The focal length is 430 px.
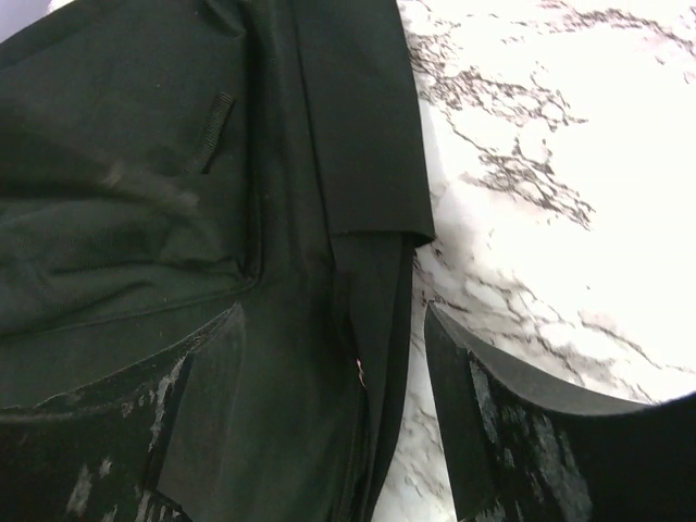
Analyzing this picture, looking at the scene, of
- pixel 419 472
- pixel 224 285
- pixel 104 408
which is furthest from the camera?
pixel 419 472

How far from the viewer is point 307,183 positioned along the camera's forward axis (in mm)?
202

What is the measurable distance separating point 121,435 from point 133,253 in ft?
0.534

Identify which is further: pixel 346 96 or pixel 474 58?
pixel 474 58

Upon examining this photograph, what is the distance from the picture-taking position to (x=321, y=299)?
19.2 centimetres

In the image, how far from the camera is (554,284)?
8.44 inches

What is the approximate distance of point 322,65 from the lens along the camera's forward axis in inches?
8.75

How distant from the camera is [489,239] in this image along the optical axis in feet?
0.756

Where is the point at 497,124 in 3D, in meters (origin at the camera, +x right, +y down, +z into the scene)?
(0.082, -0.077, 0.236)

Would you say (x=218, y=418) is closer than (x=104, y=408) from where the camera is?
No

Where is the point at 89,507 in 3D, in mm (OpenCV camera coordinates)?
(-40, 37, 65)

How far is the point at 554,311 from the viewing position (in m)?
0.213

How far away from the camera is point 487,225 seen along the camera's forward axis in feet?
0.760

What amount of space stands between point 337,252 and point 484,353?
0.103 m

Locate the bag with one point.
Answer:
(132, 163)

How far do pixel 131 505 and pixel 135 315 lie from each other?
0.173 m

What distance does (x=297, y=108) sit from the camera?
210mm

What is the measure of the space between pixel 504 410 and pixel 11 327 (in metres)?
0.284
